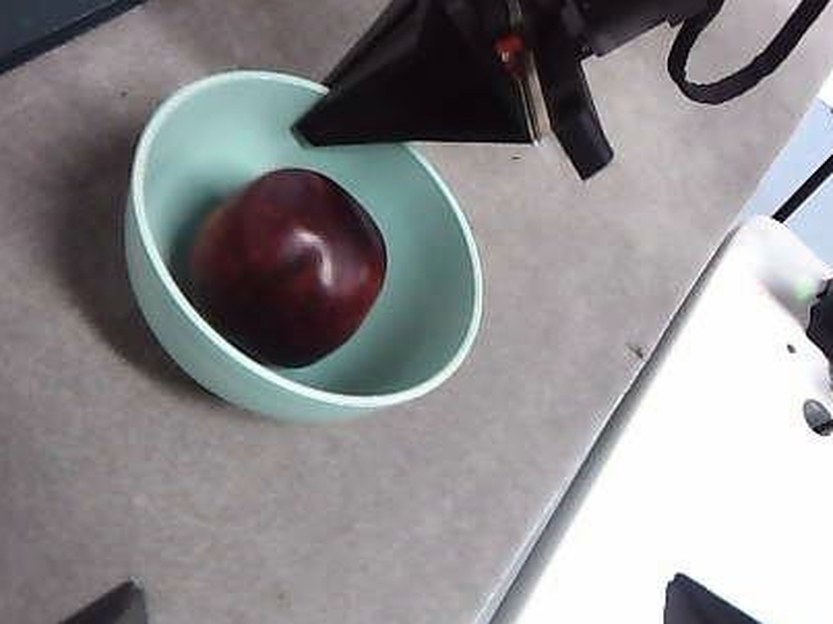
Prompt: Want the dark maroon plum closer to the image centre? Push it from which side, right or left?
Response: left

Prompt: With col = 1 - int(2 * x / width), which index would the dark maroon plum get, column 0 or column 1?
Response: column 1

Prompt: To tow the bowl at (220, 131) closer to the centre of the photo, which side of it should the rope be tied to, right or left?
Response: right

